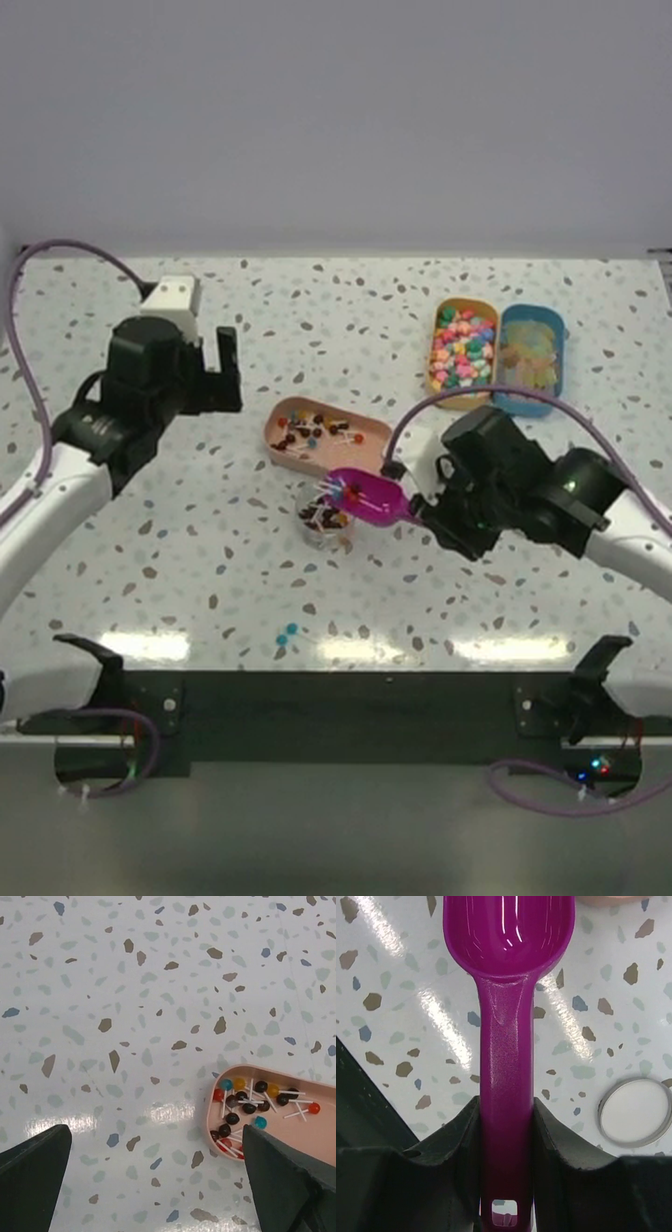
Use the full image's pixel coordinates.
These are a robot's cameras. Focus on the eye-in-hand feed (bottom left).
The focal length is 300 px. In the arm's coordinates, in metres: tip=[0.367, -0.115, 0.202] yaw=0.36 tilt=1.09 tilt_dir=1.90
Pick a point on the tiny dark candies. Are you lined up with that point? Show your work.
Tiny dark candies: pixel (247, 1107)
Where the gripper would land, going straight down: (148, 1145)
Gap right in the picture ≈ 0.109 m
Gap up in the picture ≈ 0.042 m
Picture right, in the arm's axes = (cos(yaw), sin(yaw)) = (cos(0.36), sin(0.36)) = (0.936, 0.352)
Picture up, in the arm's axes = (-sin(yaw), cos(yaw)) = (-0.352, 0.936)
Move = gap right × picture right + gap up × picture up = 0.109 × (0.936, 0.352) + 0.042 × (-0.352, 0.936) = (0.087, 0.078) m
Target = tip + move = (0.367, -0.115) + (0.087, 0.078) = (0.454, -0.037) m
Length of the move = √(0.087² + 0.078²) = 0.117 m
Lined up (within 0.02 m)? 0.117 ≥ 0.02, so no
